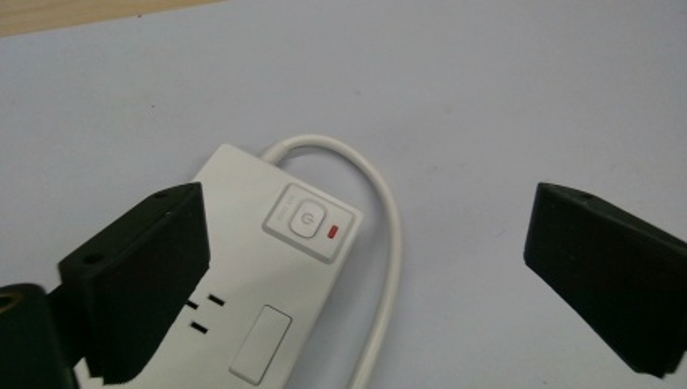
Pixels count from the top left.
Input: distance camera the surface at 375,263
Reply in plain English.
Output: From the look of it, the surface at 375,263 is 192 millimetres from the camera.
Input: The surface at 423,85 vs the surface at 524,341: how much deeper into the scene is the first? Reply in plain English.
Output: How much farther the surface at 423,85 is than the surface at 524,341 from the camera: 66 millimetres.
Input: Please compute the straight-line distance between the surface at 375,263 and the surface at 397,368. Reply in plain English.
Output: A string stretched from the surface at 375,263 to the surface at 397,368 would measure 53 millimetres.
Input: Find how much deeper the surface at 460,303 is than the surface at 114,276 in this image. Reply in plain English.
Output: Behind the surface at 114,276, at a greater camera distance, sits the surface at 460,303, by 128 millimetres.
